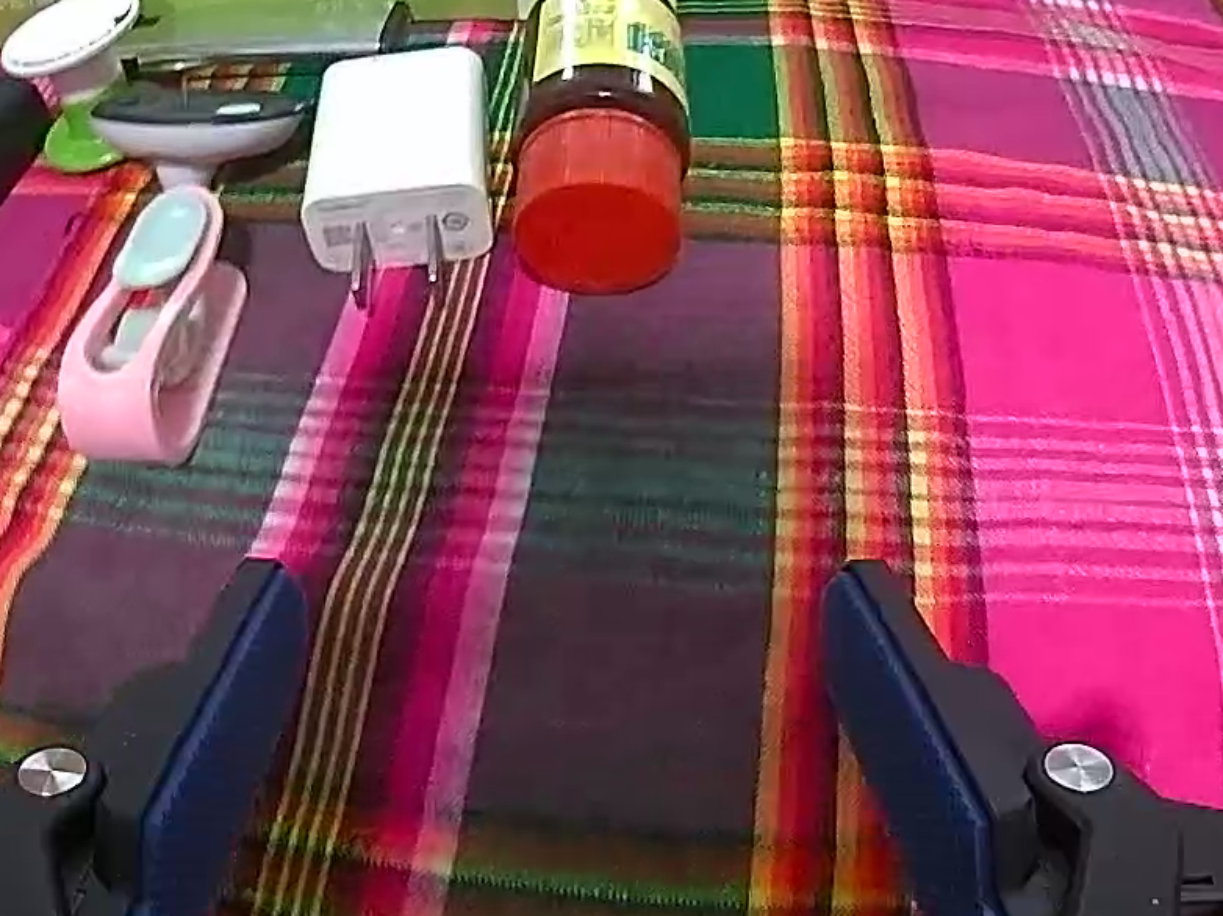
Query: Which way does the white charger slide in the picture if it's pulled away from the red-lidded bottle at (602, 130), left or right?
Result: left
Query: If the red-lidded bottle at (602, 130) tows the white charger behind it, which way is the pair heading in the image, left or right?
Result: right
